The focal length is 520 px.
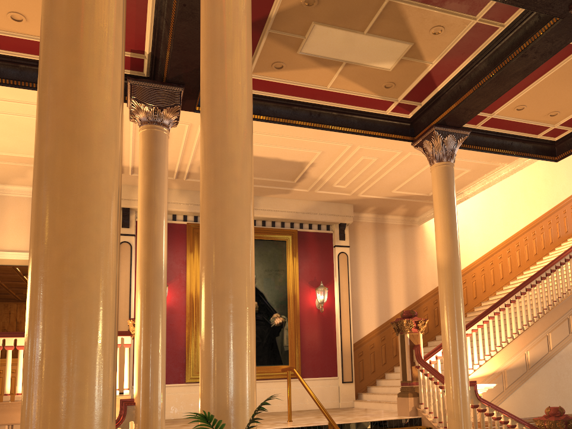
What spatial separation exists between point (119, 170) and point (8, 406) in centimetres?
547

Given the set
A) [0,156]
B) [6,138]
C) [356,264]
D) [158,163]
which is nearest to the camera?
[158,163]

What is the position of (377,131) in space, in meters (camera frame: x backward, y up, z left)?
(-8.29, 1.28, -1.41)

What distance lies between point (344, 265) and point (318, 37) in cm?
669

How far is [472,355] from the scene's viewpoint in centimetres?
979

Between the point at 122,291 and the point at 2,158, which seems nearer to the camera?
the point at 2,158

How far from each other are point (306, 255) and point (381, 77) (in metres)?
5.66

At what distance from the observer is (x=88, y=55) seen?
247cm

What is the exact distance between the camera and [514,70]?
665 centimetres

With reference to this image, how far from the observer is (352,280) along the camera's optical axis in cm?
1262

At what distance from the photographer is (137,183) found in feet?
36.2

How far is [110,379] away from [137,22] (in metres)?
5.07

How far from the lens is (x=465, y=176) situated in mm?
10995

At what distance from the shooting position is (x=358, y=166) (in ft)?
34.1

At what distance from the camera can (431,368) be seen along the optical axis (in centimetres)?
774

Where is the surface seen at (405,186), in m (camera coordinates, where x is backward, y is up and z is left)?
(-11.48, 0.61, -2.63)

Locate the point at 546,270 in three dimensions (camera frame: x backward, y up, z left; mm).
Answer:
(-9629, -1050, -5047)

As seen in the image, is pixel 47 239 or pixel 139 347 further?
pixel 139 347

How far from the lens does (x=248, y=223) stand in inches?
133

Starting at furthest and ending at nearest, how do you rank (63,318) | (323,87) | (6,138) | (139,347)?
(6,138), (323,87), (139,347), (63,318)

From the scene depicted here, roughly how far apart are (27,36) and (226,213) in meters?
4.54

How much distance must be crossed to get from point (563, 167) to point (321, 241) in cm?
867

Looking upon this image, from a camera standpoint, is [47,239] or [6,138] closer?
[47,239]
